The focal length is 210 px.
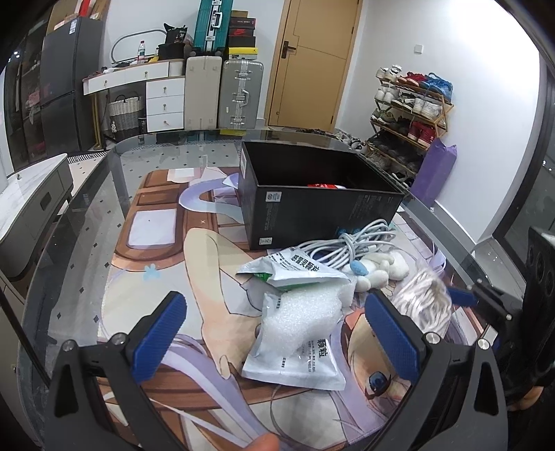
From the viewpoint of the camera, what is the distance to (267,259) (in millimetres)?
187

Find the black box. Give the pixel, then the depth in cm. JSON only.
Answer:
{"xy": [322, 212], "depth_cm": 20.3}

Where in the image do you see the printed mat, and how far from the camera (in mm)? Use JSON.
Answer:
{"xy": [156, 229], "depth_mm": 212}

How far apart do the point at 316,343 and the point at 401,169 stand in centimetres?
179.3

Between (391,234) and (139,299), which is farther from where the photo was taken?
(391,234)

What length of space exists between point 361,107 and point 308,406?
2.61 meters

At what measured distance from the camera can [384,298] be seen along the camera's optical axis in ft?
0.32

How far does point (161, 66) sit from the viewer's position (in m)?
1.14

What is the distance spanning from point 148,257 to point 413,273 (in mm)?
301

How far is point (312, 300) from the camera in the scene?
0.13 meters

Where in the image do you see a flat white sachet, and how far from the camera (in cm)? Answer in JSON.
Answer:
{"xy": [305, 361], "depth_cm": 12.7}

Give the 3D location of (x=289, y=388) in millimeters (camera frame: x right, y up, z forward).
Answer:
(9, -110, 119)

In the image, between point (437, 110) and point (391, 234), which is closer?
point (391, 234)

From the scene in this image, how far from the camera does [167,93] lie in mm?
1332

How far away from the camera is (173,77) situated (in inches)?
49.37

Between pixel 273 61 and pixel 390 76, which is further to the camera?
pixel 273 61

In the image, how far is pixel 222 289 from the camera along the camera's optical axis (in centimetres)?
17.4

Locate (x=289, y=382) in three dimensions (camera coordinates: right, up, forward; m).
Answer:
(0.008, -0.098, 0.113)

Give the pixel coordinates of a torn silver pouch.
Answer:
[298, 267]

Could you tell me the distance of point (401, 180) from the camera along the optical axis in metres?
1.45

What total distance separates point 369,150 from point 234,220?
1.95m
